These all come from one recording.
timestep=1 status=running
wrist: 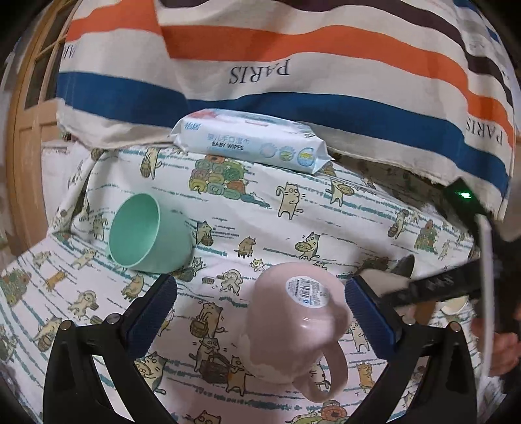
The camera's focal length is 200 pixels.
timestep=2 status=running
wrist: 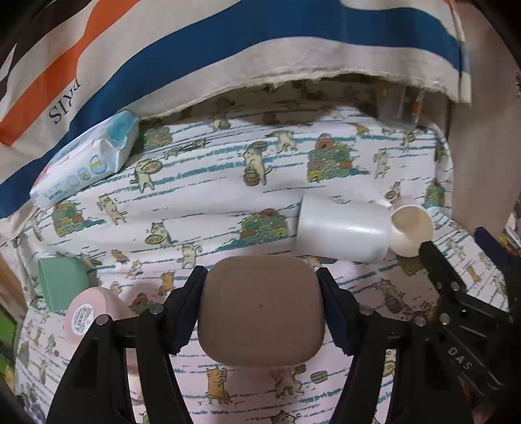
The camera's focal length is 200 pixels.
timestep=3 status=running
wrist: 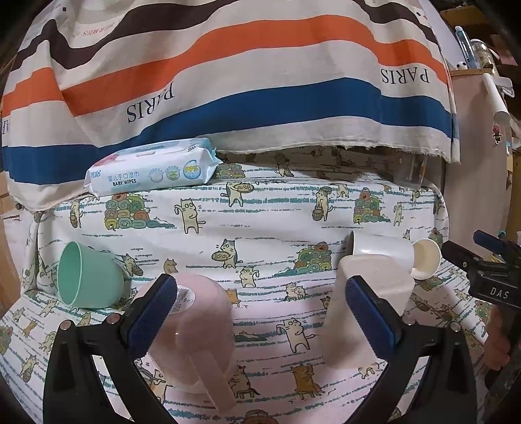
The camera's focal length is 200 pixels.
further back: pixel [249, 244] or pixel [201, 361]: Pixel [249, 244].
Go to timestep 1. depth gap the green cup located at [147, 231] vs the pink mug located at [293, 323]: 13 cm.
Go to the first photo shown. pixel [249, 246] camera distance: 30 cm.
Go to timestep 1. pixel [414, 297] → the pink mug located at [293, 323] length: 11 cm.
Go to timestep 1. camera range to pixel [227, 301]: 22 cm.
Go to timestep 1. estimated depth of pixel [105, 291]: 17 cm.
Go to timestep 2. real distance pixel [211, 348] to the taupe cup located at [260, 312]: 3 cm.
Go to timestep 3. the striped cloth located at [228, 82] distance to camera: 27 cm.
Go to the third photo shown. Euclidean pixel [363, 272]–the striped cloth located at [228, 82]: 32 cm.
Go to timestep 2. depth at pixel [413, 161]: 27 cm.
